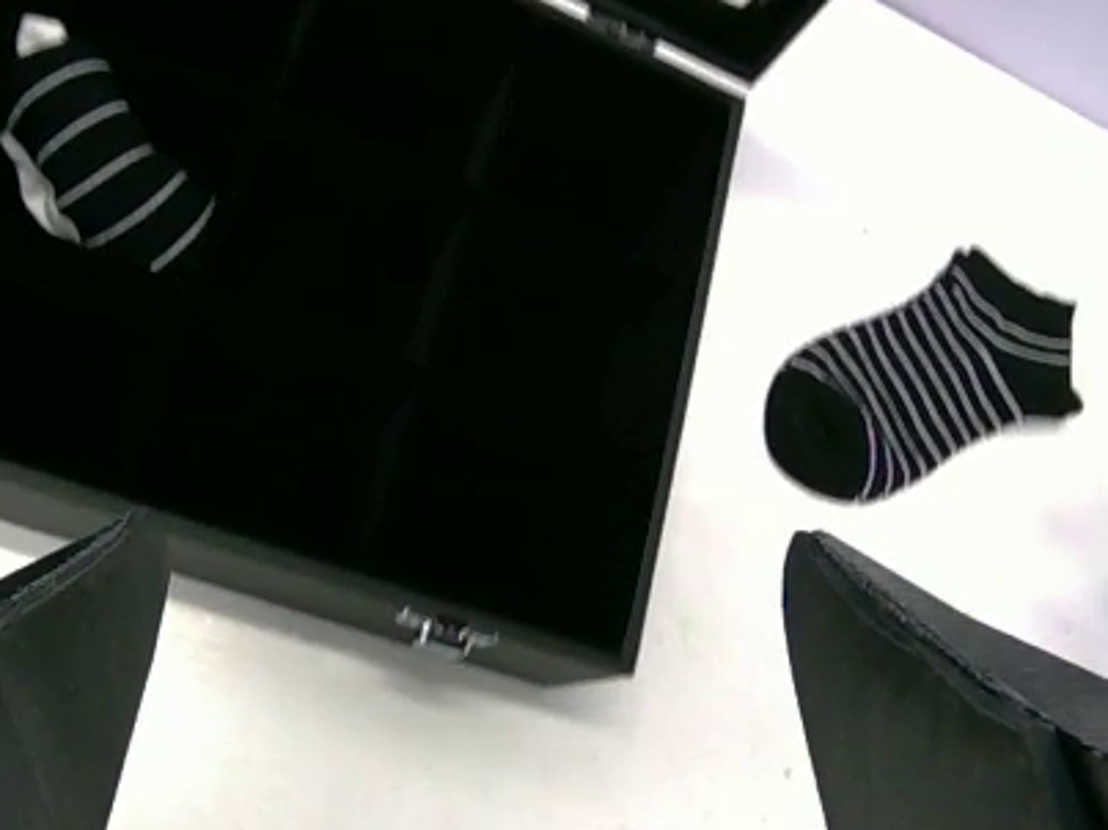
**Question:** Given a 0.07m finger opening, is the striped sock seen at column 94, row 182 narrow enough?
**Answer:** Yes.

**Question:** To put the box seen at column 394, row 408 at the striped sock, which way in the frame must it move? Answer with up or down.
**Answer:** up

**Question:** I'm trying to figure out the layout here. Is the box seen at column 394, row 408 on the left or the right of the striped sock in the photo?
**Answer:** right

